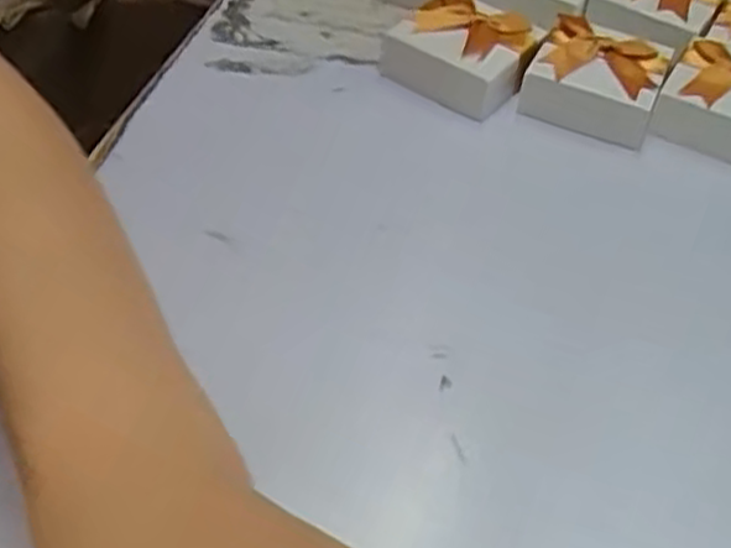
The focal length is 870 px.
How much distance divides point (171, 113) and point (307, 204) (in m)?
0.10

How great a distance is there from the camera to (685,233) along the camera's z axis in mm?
425

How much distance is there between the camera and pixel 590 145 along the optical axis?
1.553 feet

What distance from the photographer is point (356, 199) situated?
504 mm

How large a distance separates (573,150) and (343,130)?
12.9 centimetres

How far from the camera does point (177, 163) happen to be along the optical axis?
551mm

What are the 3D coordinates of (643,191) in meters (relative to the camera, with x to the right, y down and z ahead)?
(0.140, -0.041, 0.434)

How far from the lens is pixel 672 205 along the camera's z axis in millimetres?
429

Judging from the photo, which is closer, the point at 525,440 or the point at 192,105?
the point at 525,440

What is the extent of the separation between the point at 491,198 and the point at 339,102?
10.5 centimetres

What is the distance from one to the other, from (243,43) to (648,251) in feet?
0.88

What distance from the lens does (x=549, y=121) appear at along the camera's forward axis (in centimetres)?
48.8

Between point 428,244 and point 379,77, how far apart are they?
10.4 centimetres

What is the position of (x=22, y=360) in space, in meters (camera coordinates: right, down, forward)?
(-0.083, 0.021, 0.211)

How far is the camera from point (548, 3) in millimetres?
545

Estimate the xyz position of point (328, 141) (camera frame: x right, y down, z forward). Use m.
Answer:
(-0.021, -0.076, 0.502)

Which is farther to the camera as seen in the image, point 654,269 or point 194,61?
point 194,61

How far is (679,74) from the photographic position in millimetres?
481

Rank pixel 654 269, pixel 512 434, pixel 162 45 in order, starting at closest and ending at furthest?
pixel 654 269 < pixel 512 434 < pixel 162 45

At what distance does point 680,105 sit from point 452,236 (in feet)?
0.46

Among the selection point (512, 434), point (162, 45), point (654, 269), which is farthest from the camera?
point (162, 45)

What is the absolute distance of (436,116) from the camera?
1.606 ft
